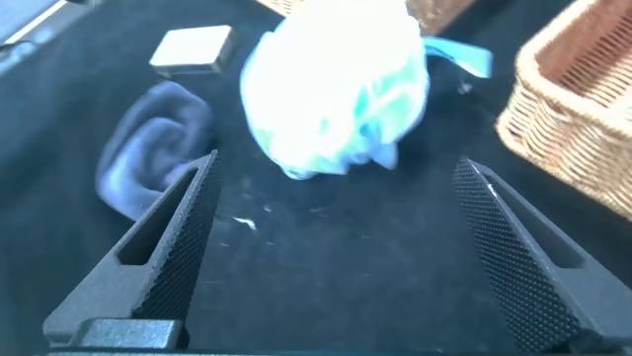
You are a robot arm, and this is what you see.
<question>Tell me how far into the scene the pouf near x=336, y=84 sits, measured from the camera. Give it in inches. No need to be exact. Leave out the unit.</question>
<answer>8</answer>
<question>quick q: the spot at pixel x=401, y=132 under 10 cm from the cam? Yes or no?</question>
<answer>No.</answer>
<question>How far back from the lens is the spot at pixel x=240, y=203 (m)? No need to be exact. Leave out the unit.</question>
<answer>0.29</answer>
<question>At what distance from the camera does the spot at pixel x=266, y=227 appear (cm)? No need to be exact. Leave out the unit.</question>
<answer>27</answer>
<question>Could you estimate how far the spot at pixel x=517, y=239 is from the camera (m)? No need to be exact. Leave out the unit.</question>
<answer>0.09</answer>
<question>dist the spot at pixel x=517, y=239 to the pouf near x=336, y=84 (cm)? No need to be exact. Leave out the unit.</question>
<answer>15</answer>
